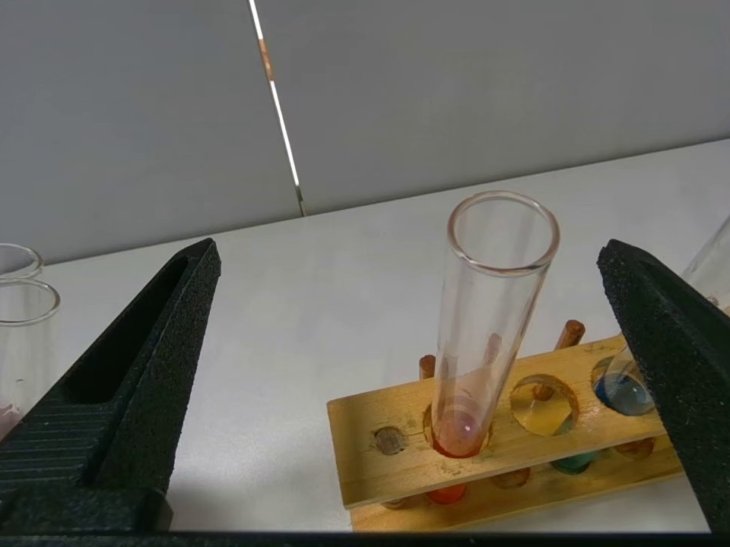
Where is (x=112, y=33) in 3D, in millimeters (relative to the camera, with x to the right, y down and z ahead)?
(-128, -121, 246)

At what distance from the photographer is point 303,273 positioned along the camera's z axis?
1.076ft

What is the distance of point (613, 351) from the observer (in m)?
0.174

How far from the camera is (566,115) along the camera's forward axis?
13.33 inches

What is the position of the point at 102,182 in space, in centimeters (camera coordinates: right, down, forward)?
(-16.7, -5.8, 31.1)

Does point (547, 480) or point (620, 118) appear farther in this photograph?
point (620, 118)

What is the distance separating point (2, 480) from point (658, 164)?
418mm

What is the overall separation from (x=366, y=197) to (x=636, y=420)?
0.803 feet

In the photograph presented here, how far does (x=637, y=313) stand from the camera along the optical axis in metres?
0.107

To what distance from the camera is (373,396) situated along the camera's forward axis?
172mm

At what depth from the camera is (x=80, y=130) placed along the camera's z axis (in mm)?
282

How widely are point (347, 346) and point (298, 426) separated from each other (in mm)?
54

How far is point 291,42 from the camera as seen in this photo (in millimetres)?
266

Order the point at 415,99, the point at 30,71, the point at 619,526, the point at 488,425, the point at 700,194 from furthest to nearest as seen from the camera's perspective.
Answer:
the point at 700,194, the point at 415,99, the point at 30,71, the point at 619,526, the point at 488,425

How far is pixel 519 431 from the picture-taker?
0.526 ft

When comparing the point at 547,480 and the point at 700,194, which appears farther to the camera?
the point at 700,194

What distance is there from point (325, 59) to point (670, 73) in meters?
0.235
